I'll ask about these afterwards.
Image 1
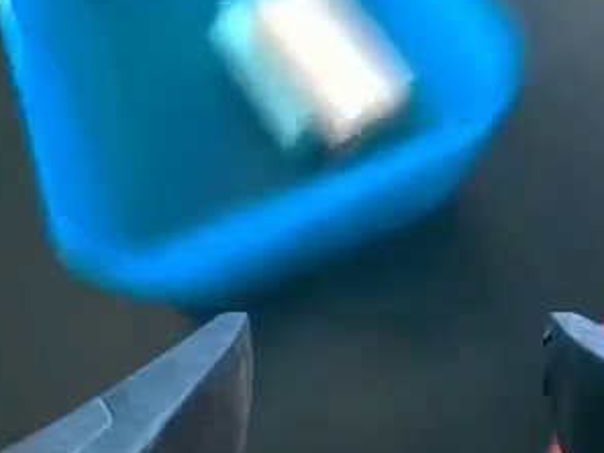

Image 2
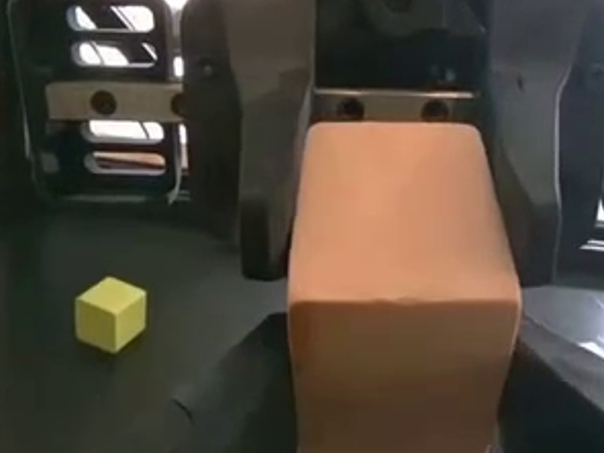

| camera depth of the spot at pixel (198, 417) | 7.0cm |
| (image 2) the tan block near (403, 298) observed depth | 8.5cm |
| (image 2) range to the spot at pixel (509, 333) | 8.7cm |
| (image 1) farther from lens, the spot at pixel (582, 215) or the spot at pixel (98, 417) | The spot at pixel (582, 215) |
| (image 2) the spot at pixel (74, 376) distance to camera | 38.9cm |
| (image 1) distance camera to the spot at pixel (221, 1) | 27.3cm |
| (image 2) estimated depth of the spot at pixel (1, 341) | 40.8cm |
